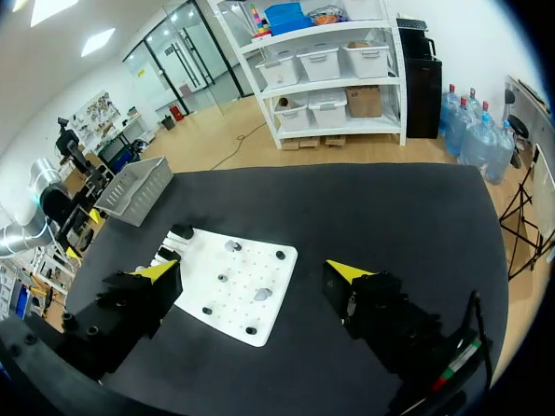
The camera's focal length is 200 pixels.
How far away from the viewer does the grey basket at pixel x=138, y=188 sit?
455 millimeters
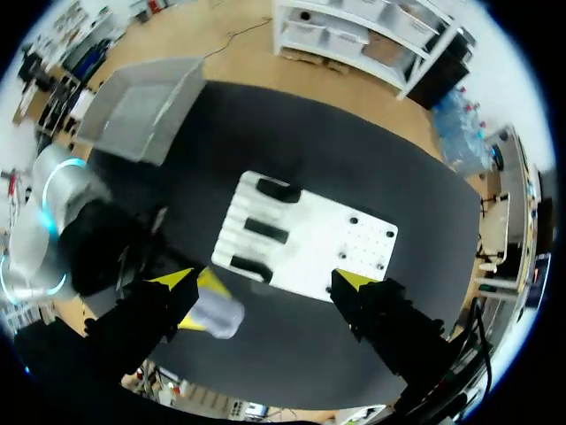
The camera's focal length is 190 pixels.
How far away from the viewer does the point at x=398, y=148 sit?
312 millimeters
